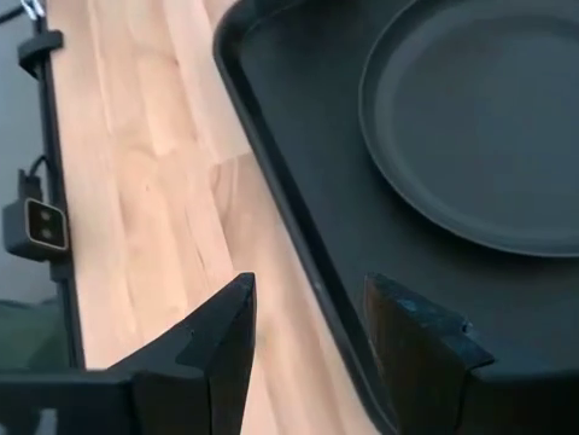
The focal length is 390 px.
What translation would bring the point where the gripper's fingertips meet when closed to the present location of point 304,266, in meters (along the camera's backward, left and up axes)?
(-0.202, -0.004, -0.019)

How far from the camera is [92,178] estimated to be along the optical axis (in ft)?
1.295

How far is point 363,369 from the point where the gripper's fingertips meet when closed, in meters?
0.199

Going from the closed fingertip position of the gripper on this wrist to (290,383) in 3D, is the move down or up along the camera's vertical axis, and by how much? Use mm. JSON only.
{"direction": "down", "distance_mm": 106}

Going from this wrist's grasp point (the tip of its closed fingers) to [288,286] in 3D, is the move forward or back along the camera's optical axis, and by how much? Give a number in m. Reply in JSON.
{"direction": "forward", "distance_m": 0.209}

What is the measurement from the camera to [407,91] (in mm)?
335

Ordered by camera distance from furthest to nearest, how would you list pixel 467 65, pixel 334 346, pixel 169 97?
pixel 169 97 > pixel 467 65 > pixel 334 346

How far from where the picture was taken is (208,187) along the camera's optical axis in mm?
364

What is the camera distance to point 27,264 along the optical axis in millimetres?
1407

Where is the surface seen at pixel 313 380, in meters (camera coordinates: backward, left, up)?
(-0.291, -0.017, -0.121)

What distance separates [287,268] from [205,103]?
195 mm

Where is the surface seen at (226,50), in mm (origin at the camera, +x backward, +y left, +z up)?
(-398, 65, 170)

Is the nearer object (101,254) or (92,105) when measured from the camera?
(101,254)

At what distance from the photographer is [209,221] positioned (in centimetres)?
35.2

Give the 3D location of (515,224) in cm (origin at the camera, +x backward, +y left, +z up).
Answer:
(-29.3, -16.7, -0.5)

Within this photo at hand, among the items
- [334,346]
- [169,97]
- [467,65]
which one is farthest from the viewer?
[169,97]

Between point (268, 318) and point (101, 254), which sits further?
point (101, 254)

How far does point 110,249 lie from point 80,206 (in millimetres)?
63

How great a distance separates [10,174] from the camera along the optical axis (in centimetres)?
157.6

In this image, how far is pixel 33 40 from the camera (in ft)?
1.547

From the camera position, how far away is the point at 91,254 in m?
0.364

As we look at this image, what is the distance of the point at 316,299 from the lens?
11.94 inches

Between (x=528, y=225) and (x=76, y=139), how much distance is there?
17.14 inches

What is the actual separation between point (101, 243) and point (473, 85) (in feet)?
1.192

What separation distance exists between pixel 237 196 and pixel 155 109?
144mm

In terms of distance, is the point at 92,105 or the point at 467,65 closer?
the point at 467,65

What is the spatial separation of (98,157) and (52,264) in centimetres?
11.6
